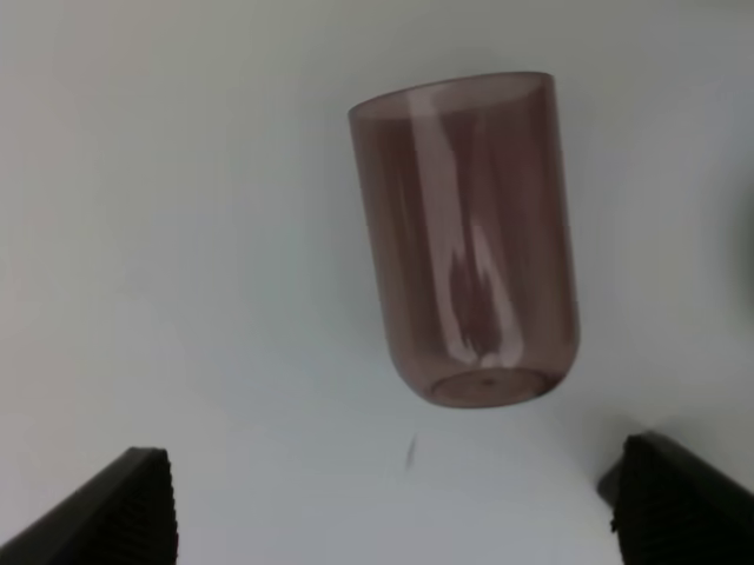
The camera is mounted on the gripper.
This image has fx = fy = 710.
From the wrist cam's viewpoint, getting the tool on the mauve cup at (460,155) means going up.
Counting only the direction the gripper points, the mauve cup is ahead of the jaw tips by 117 mm.
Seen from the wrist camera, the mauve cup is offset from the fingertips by 21 mm right.
